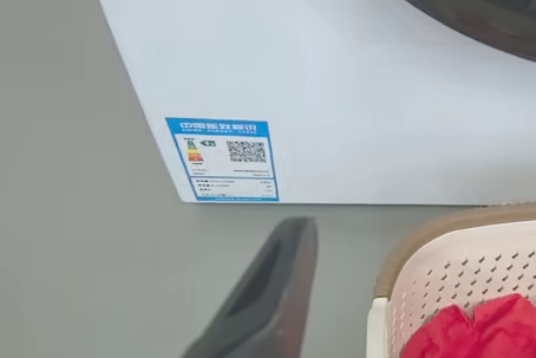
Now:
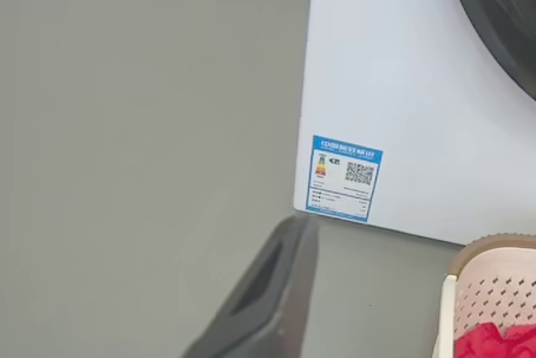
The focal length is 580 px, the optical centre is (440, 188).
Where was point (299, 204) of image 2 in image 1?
[187, 197]
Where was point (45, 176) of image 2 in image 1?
out of view
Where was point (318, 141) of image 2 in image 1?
[175, 123]
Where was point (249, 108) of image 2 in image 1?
[110, 67]
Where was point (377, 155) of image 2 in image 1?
[261, 127]
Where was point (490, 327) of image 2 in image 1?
[453, 311]
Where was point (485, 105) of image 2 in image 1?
[388, 38]
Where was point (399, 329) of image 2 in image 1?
[343, 331]
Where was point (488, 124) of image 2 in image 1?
[399, 62]
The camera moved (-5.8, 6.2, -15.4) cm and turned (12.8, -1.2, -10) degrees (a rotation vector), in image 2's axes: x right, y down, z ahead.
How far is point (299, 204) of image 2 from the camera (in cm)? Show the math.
Same point in image 1: (187, 197)
Lens distortion: small
Corrected for the turn = (187, 197) rotated by (-12.8, 1.2, 10) degrees = (187, 284)
Parallax in x = 187 − 299 = -112 px
Pixels from centre = 187 − 440 = -253 px
Depth = (focal length × move right − pixels from centre × move ahead) / parallax = (580 × (-5.8) − (-253) × (-15.4)) / (-112) = (-3364 − 3896.2) / (-112) = -7260.2 / (-112) = 64.8 cm
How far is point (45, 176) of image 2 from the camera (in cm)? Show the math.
Same point in image 1: out of view, so can't triangulate
Depth by eye ≈ 61.6 cm
